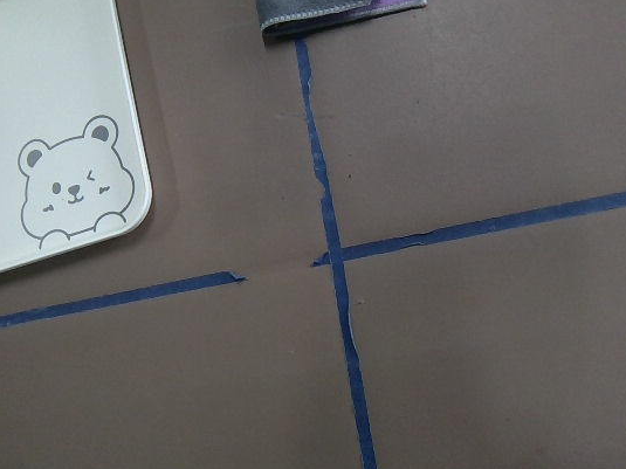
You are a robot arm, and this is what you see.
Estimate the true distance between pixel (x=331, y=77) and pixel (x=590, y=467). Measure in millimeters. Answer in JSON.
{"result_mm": 328}
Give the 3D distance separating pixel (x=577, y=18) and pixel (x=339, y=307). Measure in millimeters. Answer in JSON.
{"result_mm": 266}
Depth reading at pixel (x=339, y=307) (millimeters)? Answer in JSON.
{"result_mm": 399}
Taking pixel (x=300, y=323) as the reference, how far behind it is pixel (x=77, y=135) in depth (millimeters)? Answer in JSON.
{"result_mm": 67}
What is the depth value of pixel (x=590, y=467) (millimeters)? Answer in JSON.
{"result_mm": 346}
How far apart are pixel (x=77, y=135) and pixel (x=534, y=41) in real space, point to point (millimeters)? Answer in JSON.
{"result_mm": 375}
